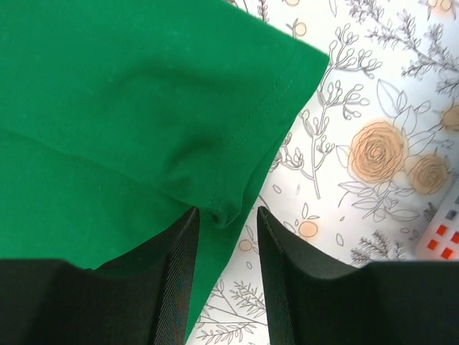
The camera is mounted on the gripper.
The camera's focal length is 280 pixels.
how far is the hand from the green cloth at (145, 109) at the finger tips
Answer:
Around 0.07 meters, I'd say.
